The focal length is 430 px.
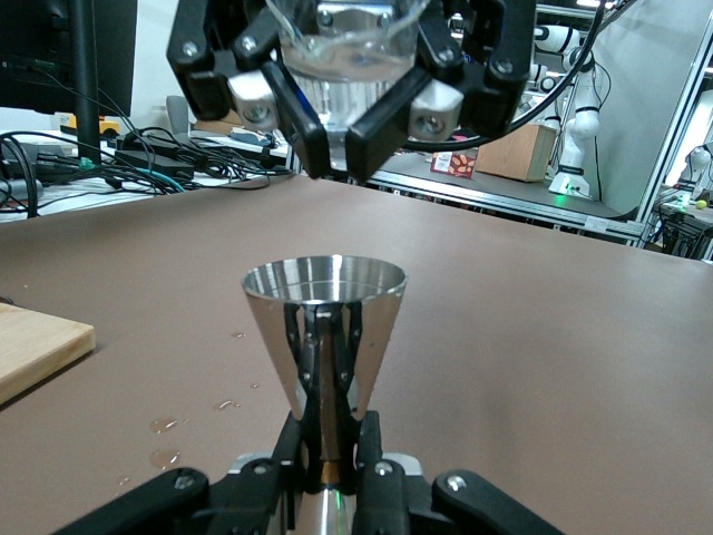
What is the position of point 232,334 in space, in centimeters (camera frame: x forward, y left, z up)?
(36.8, 10.9, -5.4)

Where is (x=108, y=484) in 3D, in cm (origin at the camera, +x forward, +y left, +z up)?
(21.3, 12.5, -10.6)

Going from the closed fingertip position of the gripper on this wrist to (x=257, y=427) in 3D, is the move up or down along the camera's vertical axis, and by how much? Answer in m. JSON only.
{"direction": "down", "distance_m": 0.035}

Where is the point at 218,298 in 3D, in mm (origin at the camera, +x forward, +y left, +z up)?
(429, 141, -26)

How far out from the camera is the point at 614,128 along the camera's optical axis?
2249 mm

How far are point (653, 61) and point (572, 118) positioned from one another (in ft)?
1.313

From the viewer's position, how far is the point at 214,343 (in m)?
0.349

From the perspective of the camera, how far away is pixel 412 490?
4.49 inches

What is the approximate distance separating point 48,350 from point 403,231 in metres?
0.649

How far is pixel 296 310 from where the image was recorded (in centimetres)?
9.6

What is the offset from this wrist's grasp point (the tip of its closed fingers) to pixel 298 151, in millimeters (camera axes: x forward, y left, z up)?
(11, 15, 111)

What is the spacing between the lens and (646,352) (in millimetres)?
484

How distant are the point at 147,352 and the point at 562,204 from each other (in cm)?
190.0

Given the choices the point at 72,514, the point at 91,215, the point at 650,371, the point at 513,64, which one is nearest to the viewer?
the point at 513,64

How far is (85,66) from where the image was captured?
81.2cm

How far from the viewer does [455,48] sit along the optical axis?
16.8 centimetres

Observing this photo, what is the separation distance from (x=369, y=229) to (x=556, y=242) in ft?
1.559

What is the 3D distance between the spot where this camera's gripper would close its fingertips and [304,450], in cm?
2.8

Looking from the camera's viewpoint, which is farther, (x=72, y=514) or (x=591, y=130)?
(x=591, y=130)

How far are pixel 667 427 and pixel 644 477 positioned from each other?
0.086m

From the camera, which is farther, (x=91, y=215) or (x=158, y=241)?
(x=91, y=215)

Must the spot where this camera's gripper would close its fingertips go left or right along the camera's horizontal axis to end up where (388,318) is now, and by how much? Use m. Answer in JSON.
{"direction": "right", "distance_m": 0.017}

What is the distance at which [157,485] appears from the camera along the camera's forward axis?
0.355ft

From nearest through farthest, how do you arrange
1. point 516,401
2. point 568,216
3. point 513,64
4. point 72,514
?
point 513,64
point 72,514
point 516,401
point 568,216

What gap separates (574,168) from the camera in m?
2.284

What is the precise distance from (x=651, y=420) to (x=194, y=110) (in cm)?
40.1

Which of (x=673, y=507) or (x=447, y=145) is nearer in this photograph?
(x=447, y=145)
